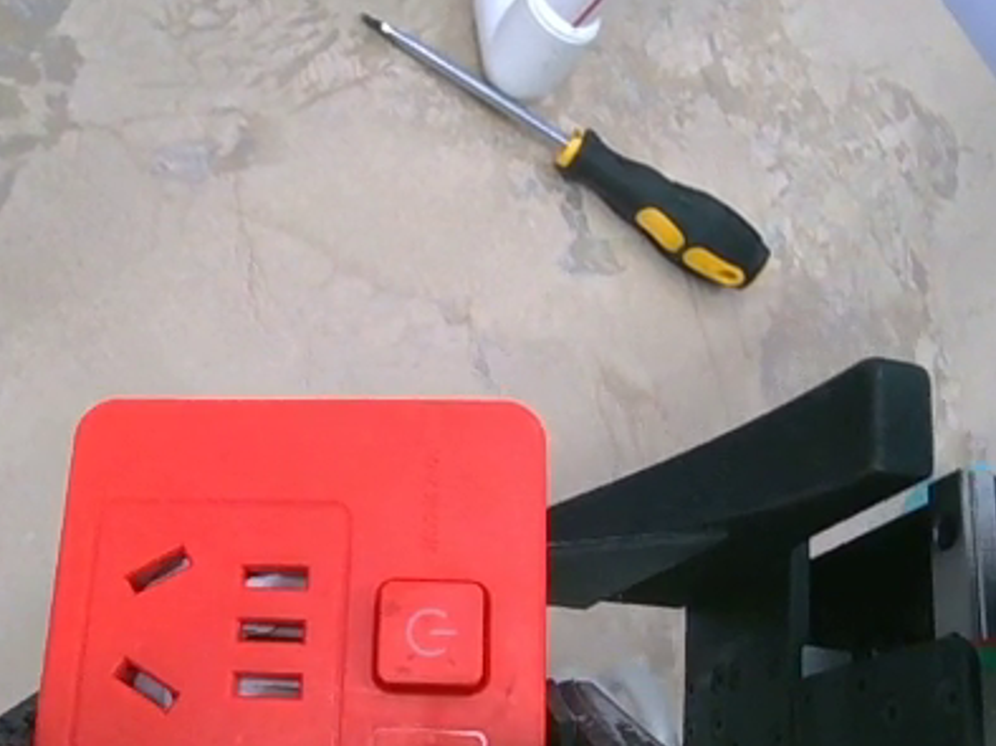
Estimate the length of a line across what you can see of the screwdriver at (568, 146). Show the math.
Physical span ≈ 19.3 cm
Endpoints: (373, 16), (758, 272)
Span in pixels = sqrt((758 - 373)^2 + (272 - 16)^2) = 462 px
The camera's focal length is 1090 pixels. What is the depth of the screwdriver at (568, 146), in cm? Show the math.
Distance from the camera = focal length * physical span / span in pixels = 1090 * 19.3 / 462 = 45.5 cm
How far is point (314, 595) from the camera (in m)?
0.121
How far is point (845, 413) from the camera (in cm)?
17.6
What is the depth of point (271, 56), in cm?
41.8
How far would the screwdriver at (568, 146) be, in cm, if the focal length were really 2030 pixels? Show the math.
Distance from the camera = focal length * physical span / span in pixels = 2030 * 19.3 / 462 = 84.8 cm
